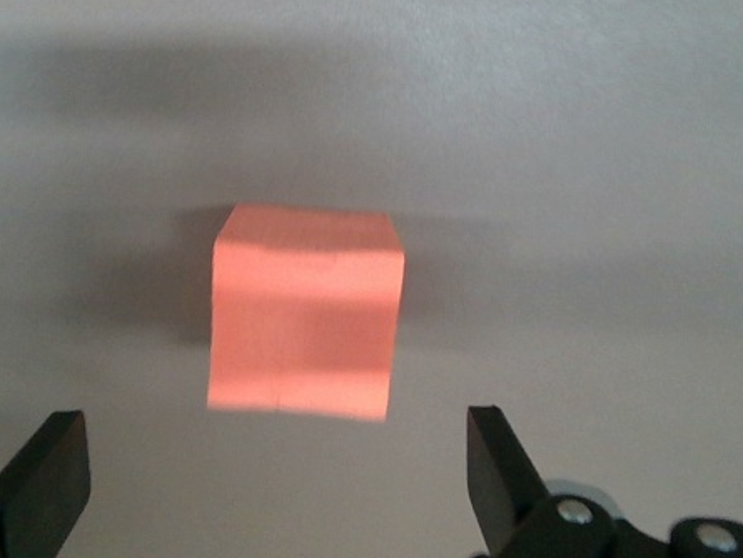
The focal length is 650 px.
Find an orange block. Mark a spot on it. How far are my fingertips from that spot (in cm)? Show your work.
Where the fingertips would meet: pixel (278, 421), depth ≈ 16.4 cm
Orange block: pixel (308, 283), depth ≈ 22.2 cm
Forward = object depth − fingertip depth = 22.2 − 16.4 = 5.8 cm
Right of the fingertips ≈ 0.6 cm
Down from the fingertips ≈ -2.7 cm
Distance = √(forward² + right² + down²) = √(5.8² + 0.6² + (-2.7)²) = 6.4 cm
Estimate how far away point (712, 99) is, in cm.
26.2
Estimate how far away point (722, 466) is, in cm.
29.6
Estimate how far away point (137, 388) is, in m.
0.292
